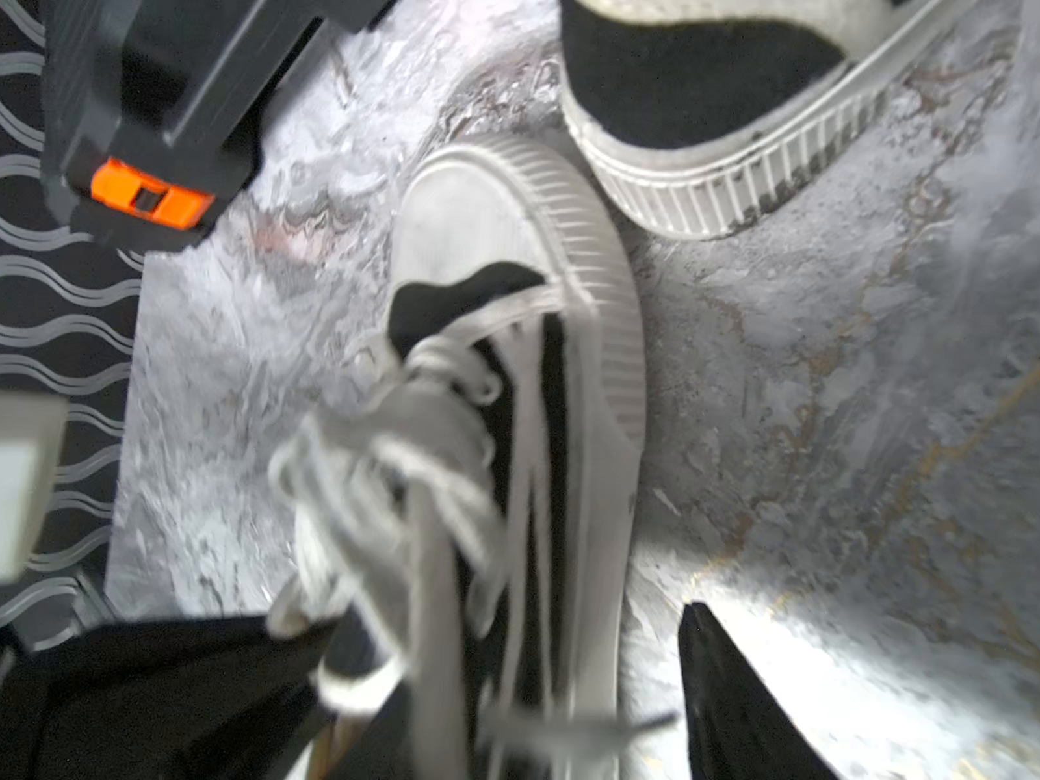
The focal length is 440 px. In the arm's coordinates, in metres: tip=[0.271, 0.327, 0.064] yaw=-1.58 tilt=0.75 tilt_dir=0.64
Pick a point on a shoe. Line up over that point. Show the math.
Shoe: at (719, 95)
Spot straight below the gripper: (664, 566)
Offset right in the image ≈ 0.032 m
Offset up in the image ≈ 0.104 m
Image right, in the arm's axes = (cos(yaw), sin(yaw)) = (cos(-1.58), sin(-1.58)) = (-0.009, -1.000)
Image up, in the arm's axes = (-sin(yaw), cos(yaw)) = (1.000, -0.009)
Move = offset right · image right + offset up · image up = 0.032 · (-0.009, -1.000) + 0.104 · (1.000, -0.009) = (0.104, -0.033) m
Target = tip + move = (0.271, 0.327) + (0.104, -0.033) = (0.375, 0.294) m
Distance to move = √(0.104² + (-0.033)²) = 0.109 m
Already lined up (within 0.02 m)? 0.109 ≥ 0.02, so no
